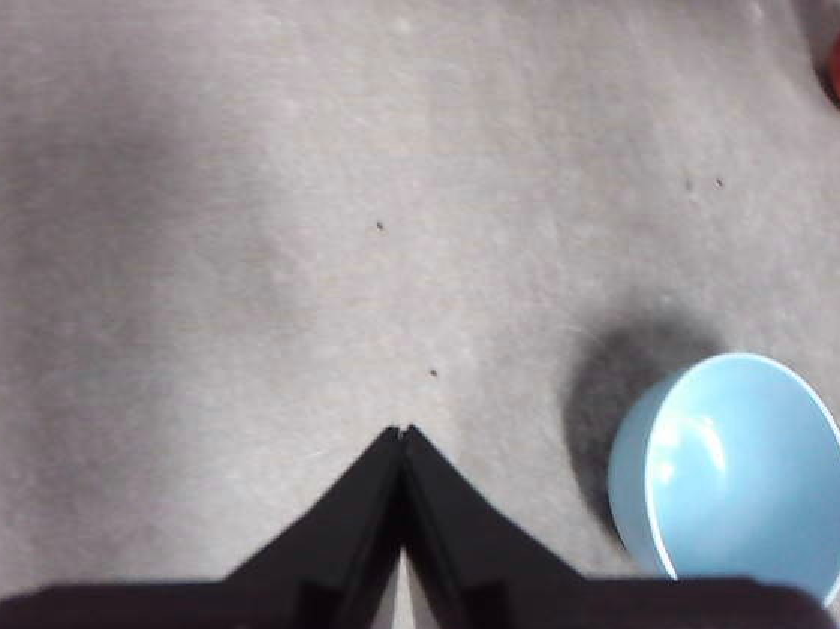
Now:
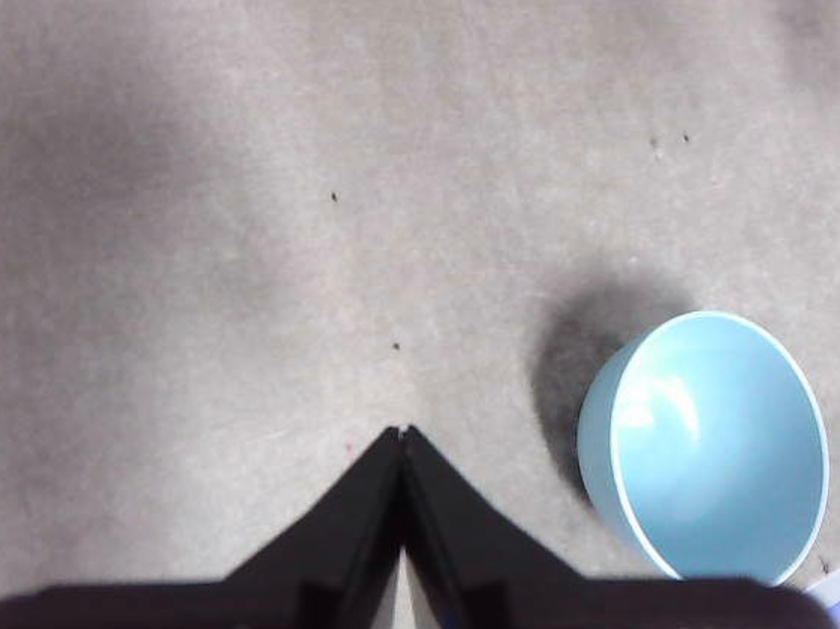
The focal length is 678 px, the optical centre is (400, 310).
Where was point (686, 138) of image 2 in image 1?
[720, 183]
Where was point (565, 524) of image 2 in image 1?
[592, 557]
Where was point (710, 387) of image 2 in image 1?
[739, 428]
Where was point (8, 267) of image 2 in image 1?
[70, 279]
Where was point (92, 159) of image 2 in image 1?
[154, 180]
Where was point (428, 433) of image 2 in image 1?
[462, 460]
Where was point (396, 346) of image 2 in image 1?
[433, 373]
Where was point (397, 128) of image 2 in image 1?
[442, 161]
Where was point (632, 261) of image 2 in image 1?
[665, 300]
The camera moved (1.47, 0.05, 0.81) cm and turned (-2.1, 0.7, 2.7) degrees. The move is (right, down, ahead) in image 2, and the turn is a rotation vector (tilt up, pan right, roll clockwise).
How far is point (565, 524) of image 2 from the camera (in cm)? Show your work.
Match in image 1: (592, 557)
Lens distortion: small
Without the rotation = (592, 557) rotated by (2.1, -0.7, -2.7) degrees = (591, 520)
Disparity in x = 591 - 565 = 26 px
Pixels from centre = 591 - 400 = 191 px
Depth = (focal length × move right - pixels from centre × move ahead) / disparity = (678 × 1.47 - 191 × 0.81) / 26 = (996.66 - 154.71) / 26 = 841.95 / 26 = 32.4 cm
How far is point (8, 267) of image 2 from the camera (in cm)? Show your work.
Match in image 1: (70, 279)
Lens distortion: small
Without the rotation = (70, 279) rotated by (2.1, -0.7, -2.7) degrees = (57, 270)
Disparity in x = 57 - 8 = 49 px
Pixels from centre = 57 - 400 = -343 px
Depth = (focal length × move right - pixels from centre × move ahead) / disparity = (678 × 1.47 - (-343) × 0.81) / 49 = (996.66 - (-277.83)) / 49 = 1274.49 / 49 = 26.0 cm
